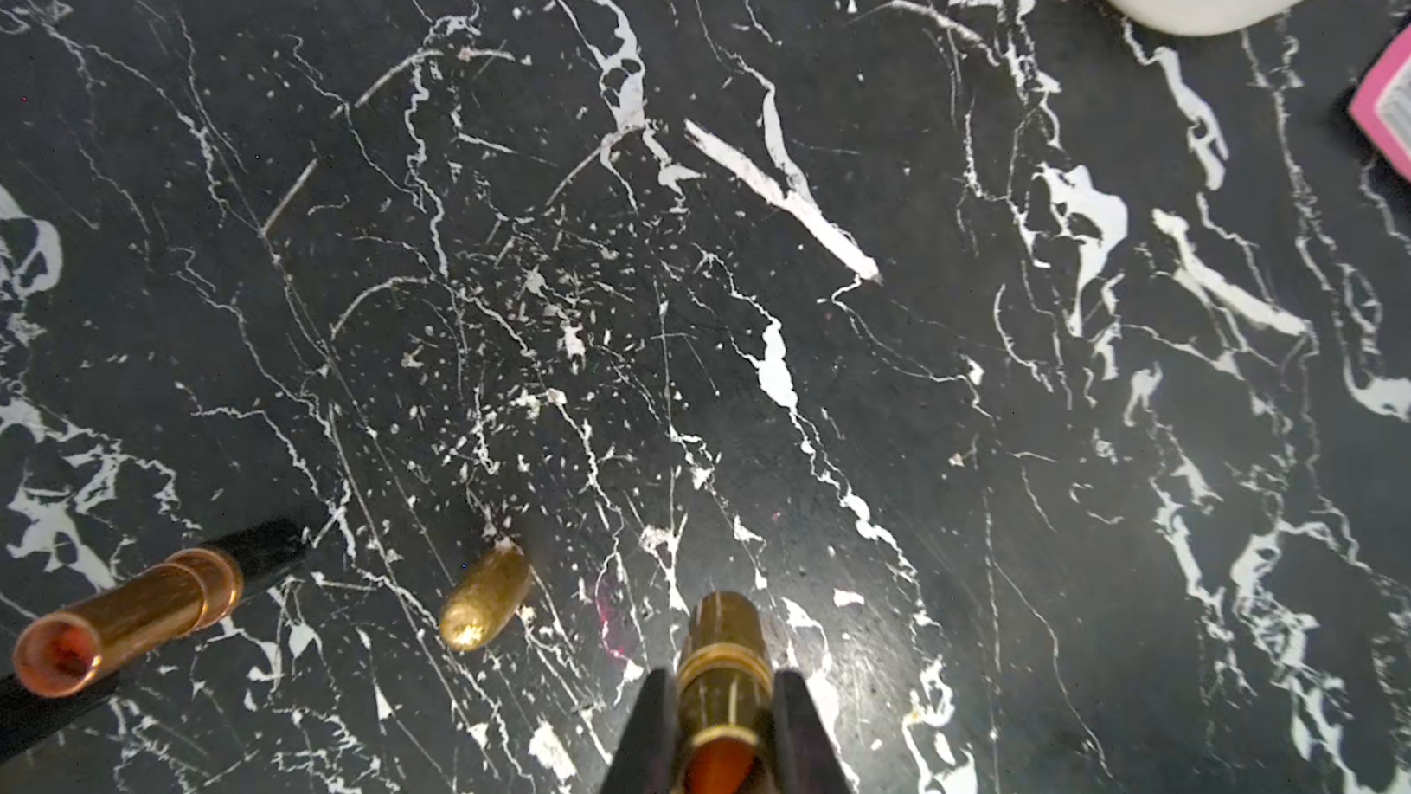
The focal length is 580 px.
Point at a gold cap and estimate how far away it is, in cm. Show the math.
Location: (490, 610)
Endpoints: (462, 579), (512, 618)
Size in pixels = √((512 - 462)² + (618 - 579)²) = 63 px
Real size ≈ 1.7 cm
Distance = focal length × real size / size in pixels = 580 × 1.7 / 63 = 15.7 cm
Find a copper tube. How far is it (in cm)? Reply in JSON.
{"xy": [128, 615], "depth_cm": 13.1}
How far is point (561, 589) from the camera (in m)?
0.194
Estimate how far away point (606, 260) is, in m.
0.192
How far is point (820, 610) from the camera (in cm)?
20.2
